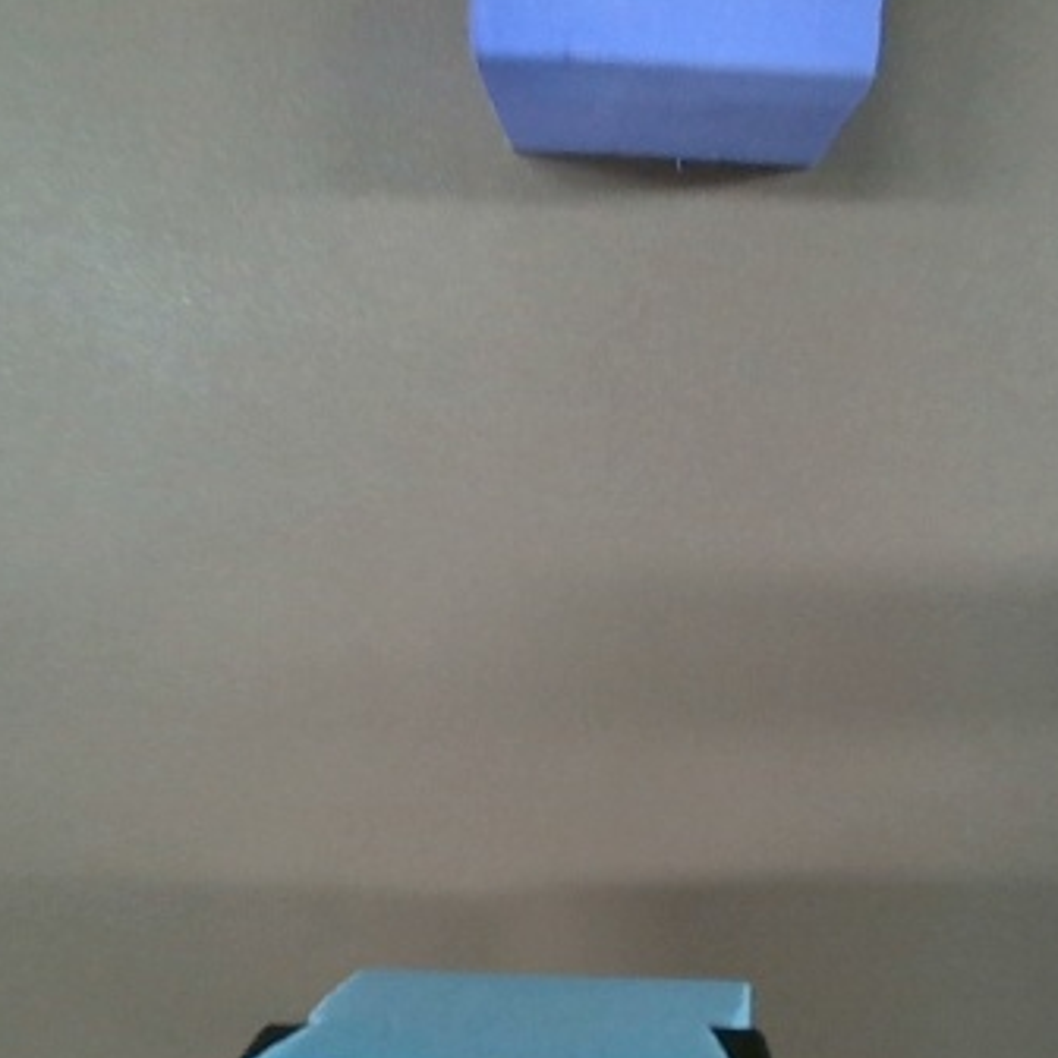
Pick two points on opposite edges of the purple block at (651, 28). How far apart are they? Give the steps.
Physical size ≈ 5.9 cm
Opposite edges: (470, 28), (883, 28)
Apparent size = 883 − 470 = 413 px
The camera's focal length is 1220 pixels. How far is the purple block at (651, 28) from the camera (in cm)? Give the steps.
Distance from the camera = focal length × physical size / apparent size = 1220 × 5.9 / 413 = 17.4 cm
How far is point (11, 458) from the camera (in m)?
0.244
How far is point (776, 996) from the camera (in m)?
0.261
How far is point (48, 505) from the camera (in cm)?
24.6
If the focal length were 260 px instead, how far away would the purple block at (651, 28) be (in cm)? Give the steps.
Distance from the camera = focal length × physical size / apparent size = 260 × 5.9 / 413 = 3.7 cm
